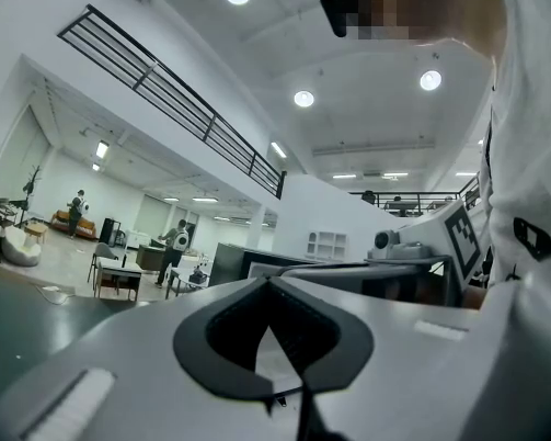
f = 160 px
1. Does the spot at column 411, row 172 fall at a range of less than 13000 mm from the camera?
Yes
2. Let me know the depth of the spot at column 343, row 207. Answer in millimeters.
It's 4307 mm away.
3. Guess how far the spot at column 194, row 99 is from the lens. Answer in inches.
That's 97.1 in.
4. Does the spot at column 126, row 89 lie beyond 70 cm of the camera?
Yes
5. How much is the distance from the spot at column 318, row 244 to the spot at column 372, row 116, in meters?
I get 4.540 m.
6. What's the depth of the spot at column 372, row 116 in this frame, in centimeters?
Depth: 442.1 cm.
